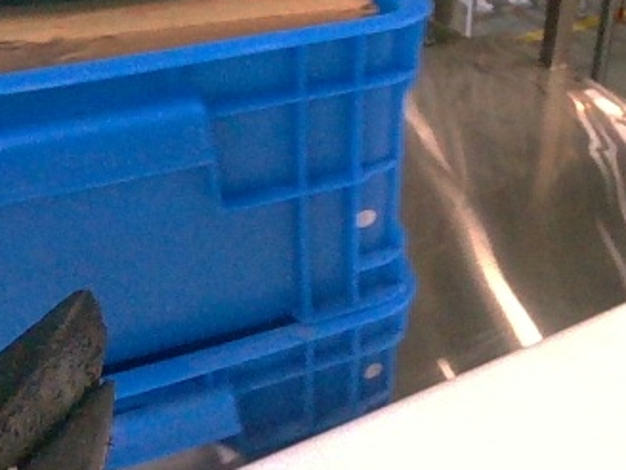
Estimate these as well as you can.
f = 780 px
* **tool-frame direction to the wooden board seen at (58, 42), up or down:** Down.
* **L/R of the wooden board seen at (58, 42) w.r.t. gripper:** Left.
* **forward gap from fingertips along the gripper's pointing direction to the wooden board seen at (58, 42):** 9.3in.
